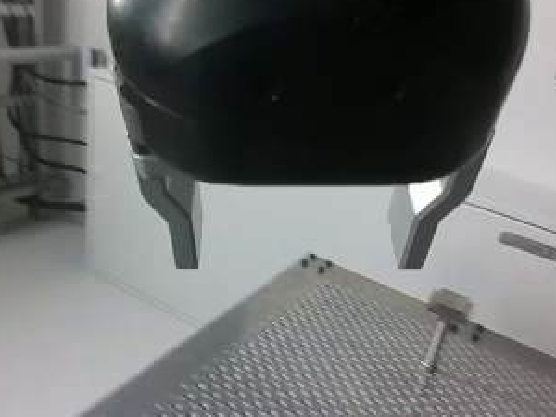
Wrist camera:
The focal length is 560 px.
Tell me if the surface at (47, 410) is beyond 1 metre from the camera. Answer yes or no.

yes

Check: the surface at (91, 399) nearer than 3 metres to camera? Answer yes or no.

yes

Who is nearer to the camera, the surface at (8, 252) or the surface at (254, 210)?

the surface at (254, 210)

